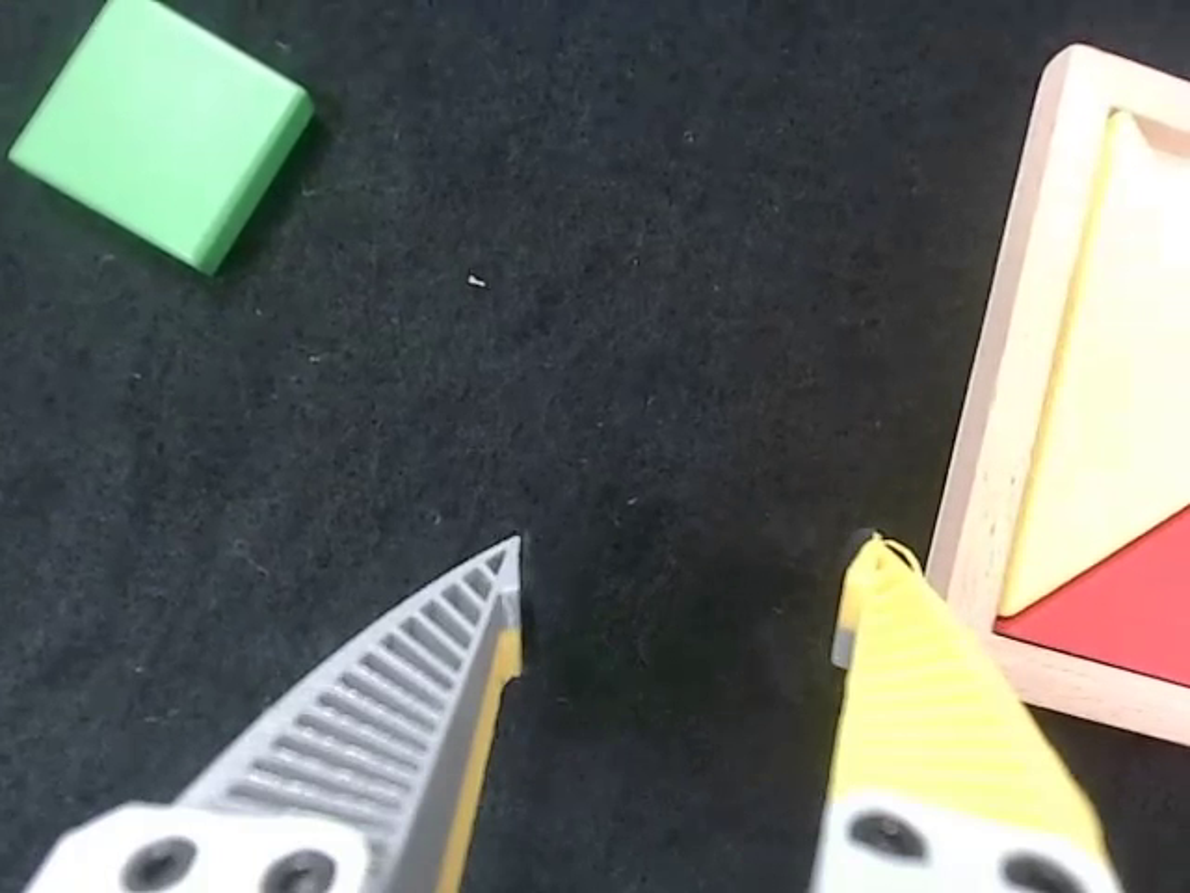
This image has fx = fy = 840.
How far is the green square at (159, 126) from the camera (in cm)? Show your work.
True size ~ 3.8 cm
Endpoints: (64, 69), (266, 191)
Size in pixels = sqrt((266 - 64)**2 + (191 - 69)**2) = 236 px
Depth = focal length * true size / size in pixels = 840 * 3.8 / 236 = 13.5 cm
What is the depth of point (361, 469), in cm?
14.9
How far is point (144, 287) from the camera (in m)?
0.148
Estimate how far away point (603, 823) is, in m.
0.148
